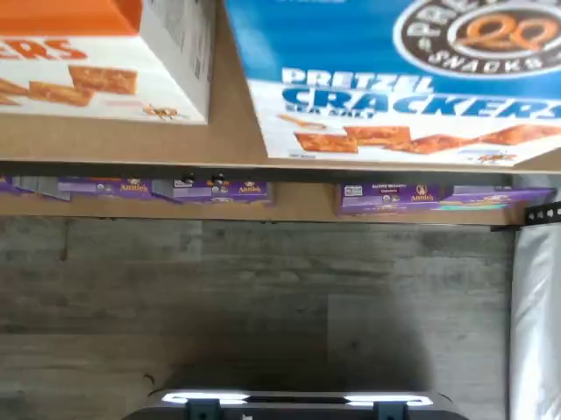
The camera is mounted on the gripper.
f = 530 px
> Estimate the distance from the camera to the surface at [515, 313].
972 millimetres.
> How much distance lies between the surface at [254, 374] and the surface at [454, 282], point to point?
418 millimetres.
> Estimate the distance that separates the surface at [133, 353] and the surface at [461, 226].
674 millimetres.
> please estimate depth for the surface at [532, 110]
188 millimetres.
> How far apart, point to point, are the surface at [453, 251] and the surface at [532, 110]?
854 millimetres.
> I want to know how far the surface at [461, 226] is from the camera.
1007 millimetres.
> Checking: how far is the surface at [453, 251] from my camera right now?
1005 millimetres.
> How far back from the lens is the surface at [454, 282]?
1002 millimetres.
